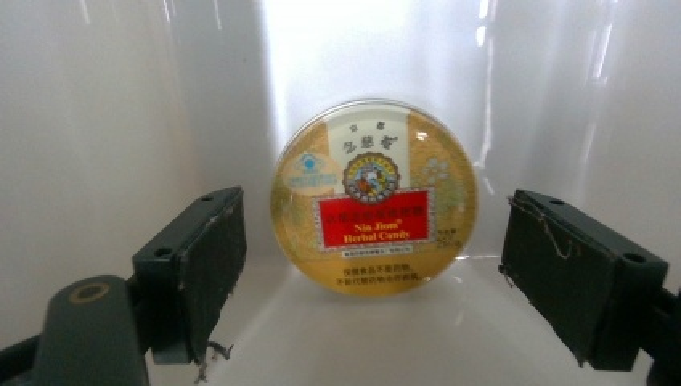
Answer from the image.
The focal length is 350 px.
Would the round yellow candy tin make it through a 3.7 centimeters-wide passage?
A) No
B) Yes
A) No
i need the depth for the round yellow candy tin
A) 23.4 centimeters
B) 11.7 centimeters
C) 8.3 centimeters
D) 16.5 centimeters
B) 11.7 centimeters
